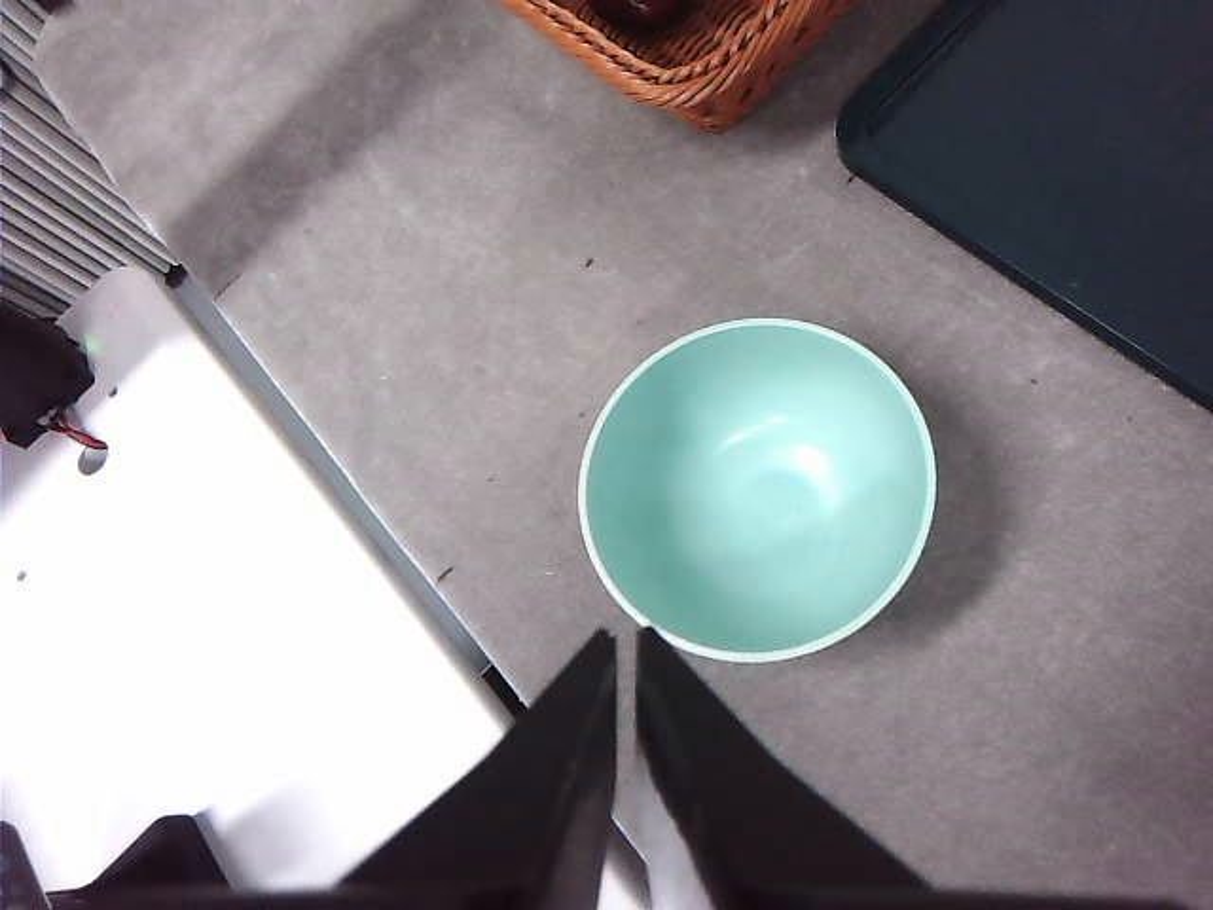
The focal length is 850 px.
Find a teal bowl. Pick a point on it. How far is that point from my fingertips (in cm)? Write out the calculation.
Where the fingertips would meet: pixel (628, 657), depth ≈ 12.3 cm
Teal bowl: pixel (759, 486), depth ≈ 33.8 cm
Forward = object depth − fingertip depth = 33.8 − 12.3 = 21.5 cm
Right of the fingertips ≈ 5.3 cm
Down from the fingertips ≈ -1.6 cm
Distance = √(forward² + right² + down²) = √(21.5² + 5.3² + (-1.6)²) = 22.2 cm
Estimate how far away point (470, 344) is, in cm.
40.8
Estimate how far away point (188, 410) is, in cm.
44.8
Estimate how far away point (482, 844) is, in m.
0.071
